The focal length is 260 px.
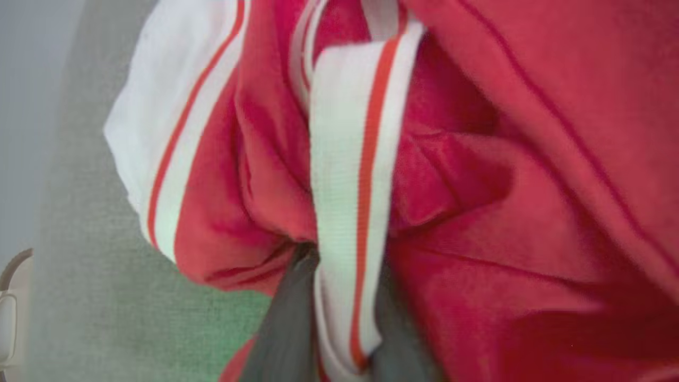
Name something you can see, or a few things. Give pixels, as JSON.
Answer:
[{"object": "garment", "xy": [503, 158]}]

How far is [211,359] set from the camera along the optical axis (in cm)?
12.9
